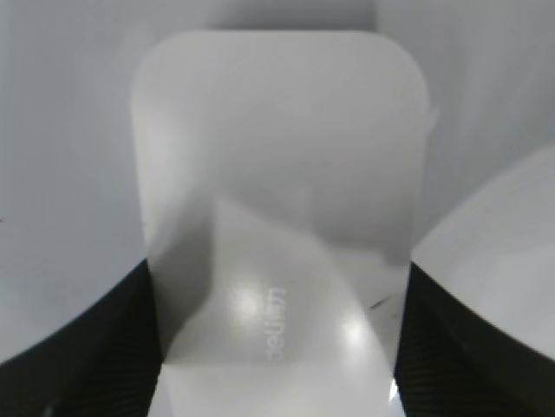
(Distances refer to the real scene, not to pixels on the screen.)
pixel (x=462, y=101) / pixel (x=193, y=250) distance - 3 inches
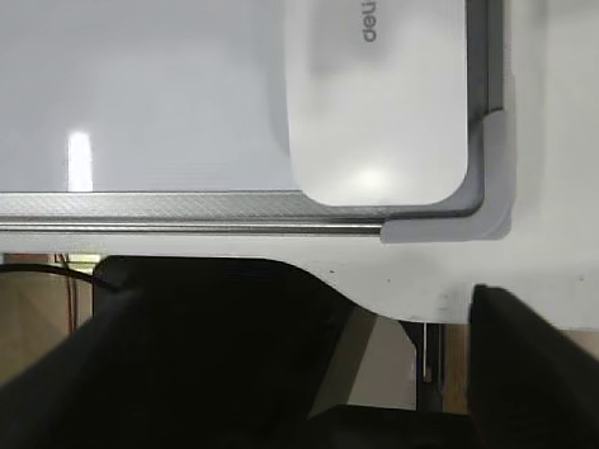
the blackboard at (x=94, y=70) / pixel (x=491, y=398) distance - 9 inches
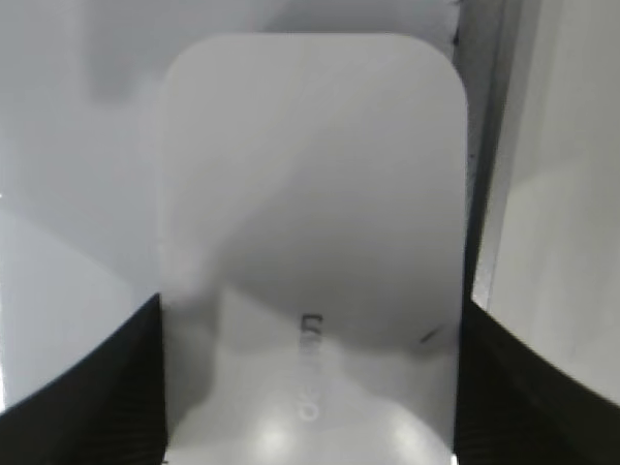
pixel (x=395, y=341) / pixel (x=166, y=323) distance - 2 inches
